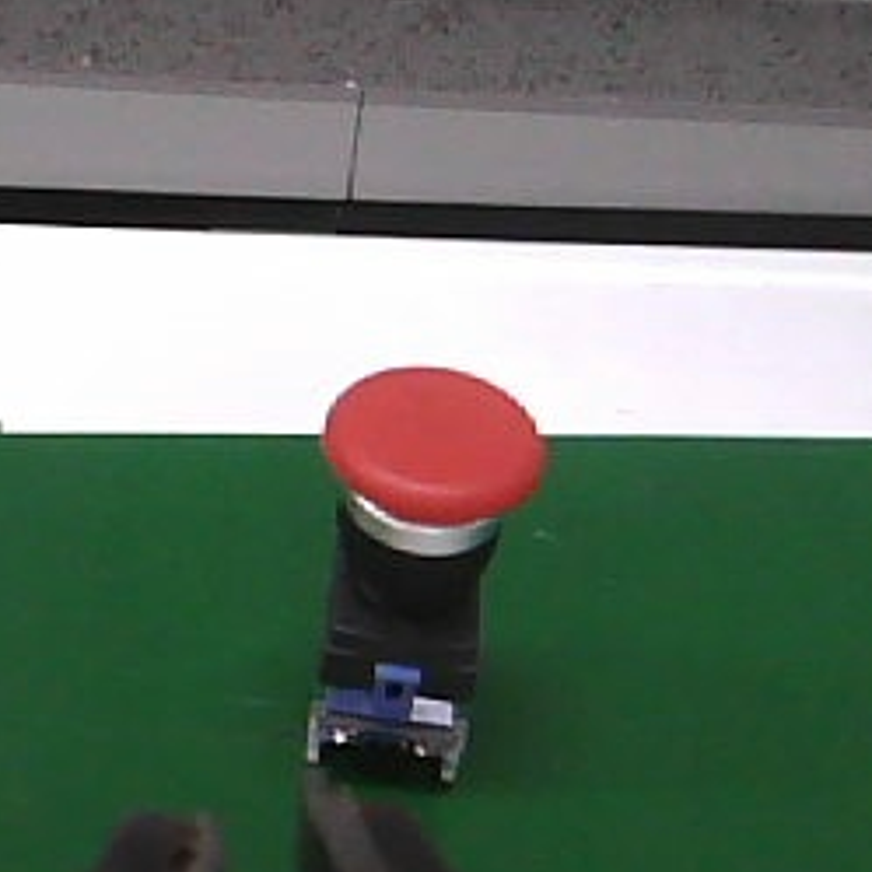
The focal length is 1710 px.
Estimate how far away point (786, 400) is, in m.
0.537
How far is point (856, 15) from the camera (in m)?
0.533
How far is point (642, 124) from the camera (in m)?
0.569
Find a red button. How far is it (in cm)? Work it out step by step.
Pixel: (428, 443)
Edges: (327, 446), (544, 446)
Span in pixels = 544 - 327 = 217 px
True span: about 3.7 cm
Depth = focal length * true span / span in pixels = 1710 * 3.7 / 217 = 29.2 cm
